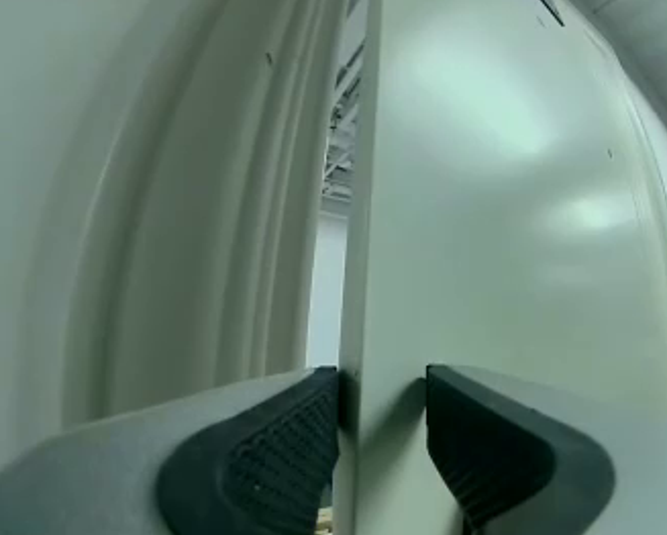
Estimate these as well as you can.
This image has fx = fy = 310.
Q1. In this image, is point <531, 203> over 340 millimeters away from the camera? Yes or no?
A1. No

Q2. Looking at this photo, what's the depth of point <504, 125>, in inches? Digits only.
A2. 5.9

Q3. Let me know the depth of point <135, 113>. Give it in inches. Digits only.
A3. 6.6

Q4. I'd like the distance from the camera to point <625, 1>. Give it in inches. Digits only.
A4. 26.3

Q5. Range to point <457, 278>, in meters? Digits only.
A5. 0.126

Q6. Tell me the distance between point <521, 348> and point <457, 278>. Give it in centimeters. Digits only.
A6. 5.6

